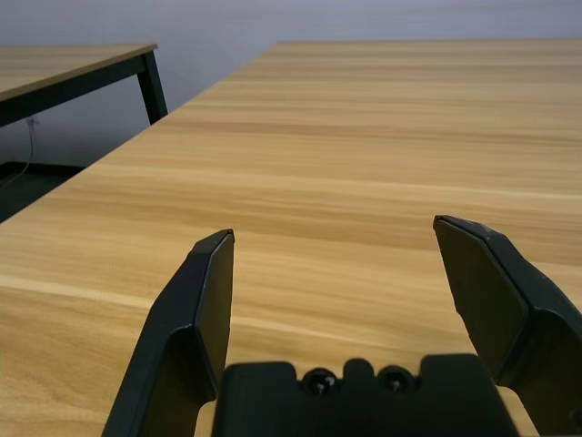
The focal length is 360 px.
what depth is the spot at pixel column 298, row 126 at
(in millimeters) I'd estimate 411 millimetres.
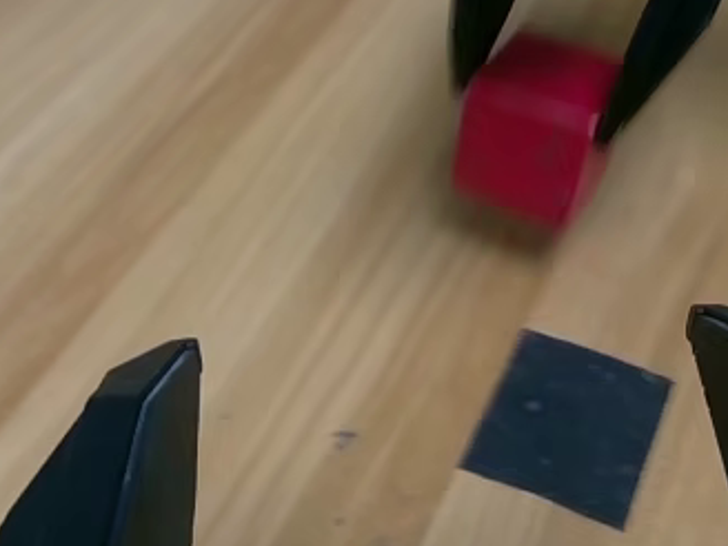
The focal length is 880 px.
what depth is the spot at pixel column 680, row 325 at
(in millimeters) I'd estimate 282 millimetres.
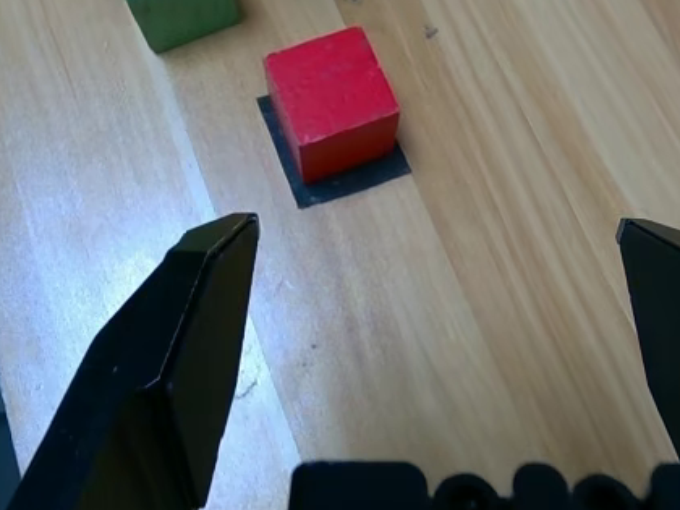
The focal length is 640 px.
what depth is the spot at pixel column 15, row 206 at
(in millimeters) I'd estimate 253 millimetres.
